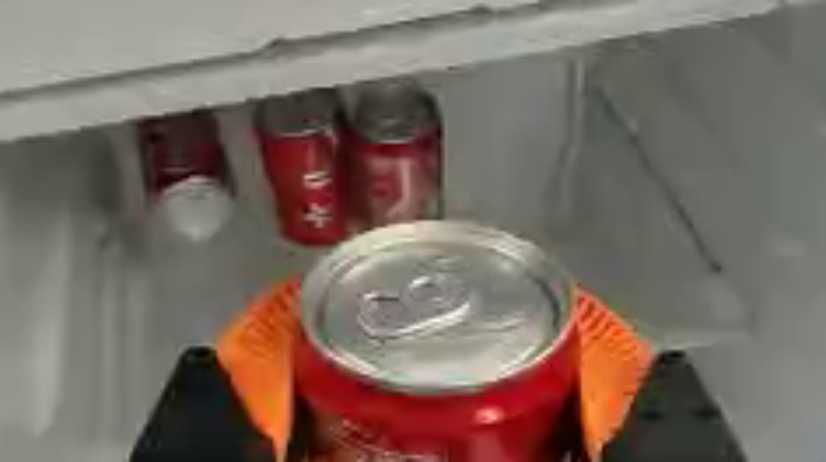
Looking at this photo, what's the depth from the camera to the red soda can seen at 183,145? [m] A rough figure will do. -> 0.57 m
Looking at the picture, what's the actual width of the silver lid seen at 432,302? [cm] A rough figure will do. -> 5 cm
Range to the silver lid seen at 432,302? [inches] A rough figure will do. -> 7 in
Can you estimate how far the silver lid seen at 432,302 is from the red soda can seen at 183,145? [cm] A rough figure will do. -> 44 cm
